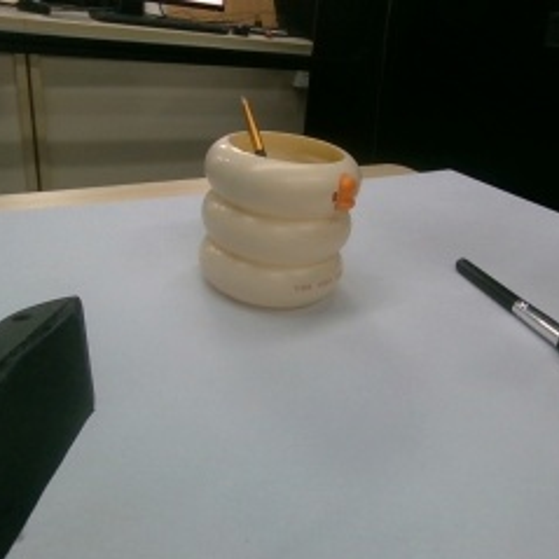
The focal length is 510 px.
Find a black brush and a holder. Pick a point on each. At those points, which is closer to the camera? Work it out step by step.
Black brush: at (515, 307), depth ~ 37.2 cm
Holder: at (277, 223), depth ~ 30.8 cm
Compare the depths: 30.8 < 37.2
Closer to the camera: holder
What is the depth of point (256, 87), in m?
1.763
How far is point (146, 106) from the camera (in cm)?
155.7
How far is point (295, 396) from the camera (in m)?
0.267
